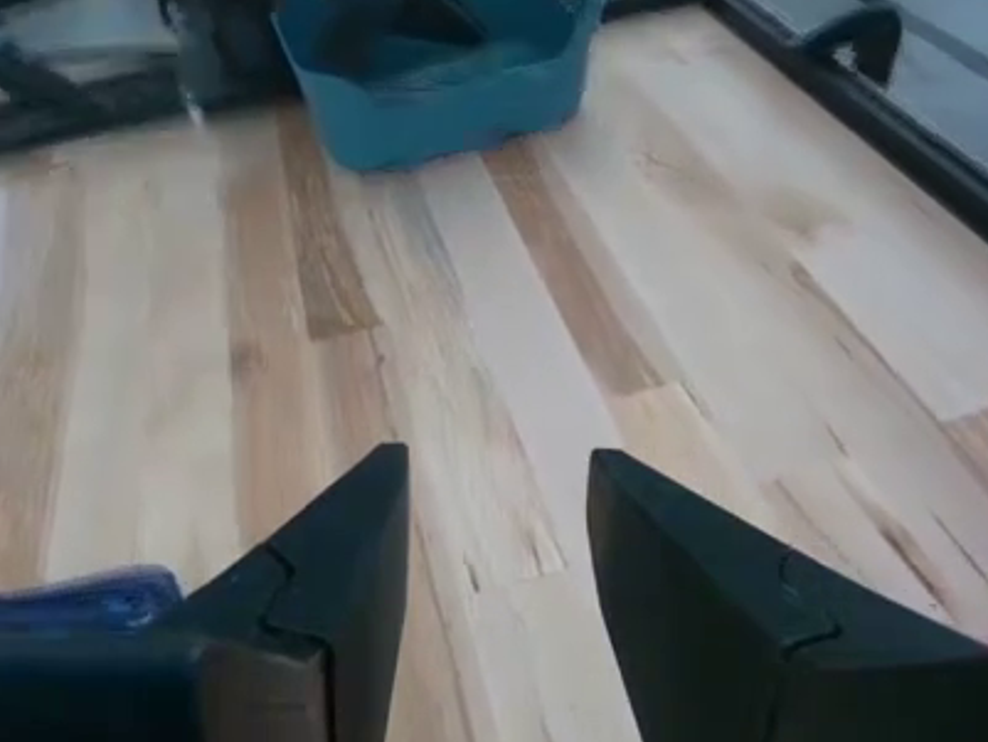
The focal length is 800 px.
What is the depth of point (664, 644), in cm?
8.0
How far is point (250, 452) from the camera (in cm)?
37.6
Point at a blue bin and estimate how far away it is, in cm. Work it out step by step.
Pixel: (454, 102)
Opposite edges: (303, 92), (598, 21)
Apparent size = √((598 - 303)² + (92 - 21)²) = 303 px
Real size ≈ 19.0 cm
Depth = focal length × real size / apparent size = 800 × 19.0 / 303 = 50.2 cm
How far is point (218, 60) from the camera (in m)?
0.611
